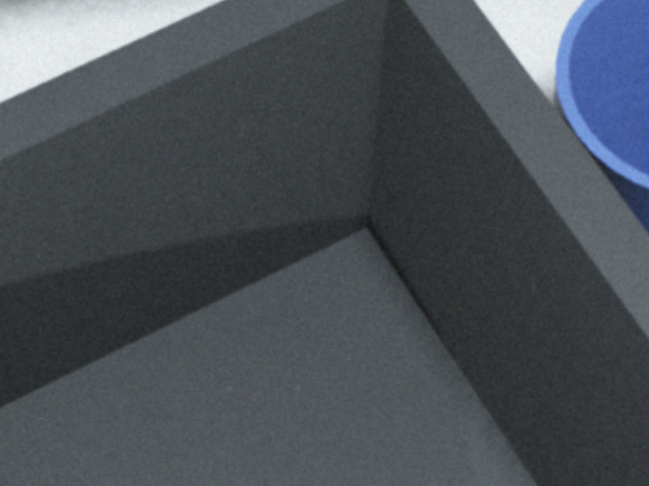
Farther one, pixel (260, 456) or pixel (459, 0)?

pixel (260, 456)

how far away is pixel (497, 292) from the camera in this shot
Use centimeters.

about 46.6cm

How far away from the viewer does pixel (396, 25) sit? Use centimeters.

about 44.7cm

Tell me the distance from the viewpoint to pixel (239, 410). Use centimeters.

about 51.3cm

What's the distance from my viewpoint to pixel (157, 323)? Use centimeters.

about 51.9cm

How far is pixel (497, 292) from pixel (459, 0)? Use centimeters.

about 7.4cm

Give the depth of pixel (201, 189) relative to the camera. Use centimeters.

about 47.1cm

